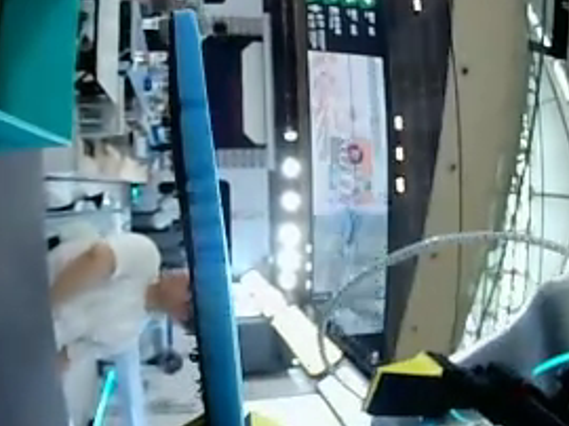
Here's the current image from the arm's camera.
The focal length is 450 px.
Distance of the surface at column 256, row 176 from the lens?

approximately 755 cm

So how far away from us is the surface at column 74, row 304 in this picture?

approximately 122 cm

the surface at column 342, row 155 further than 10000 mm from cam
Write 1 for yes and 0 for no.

0

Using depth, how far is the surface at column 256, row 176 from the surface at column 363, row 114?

approximately 213 cm

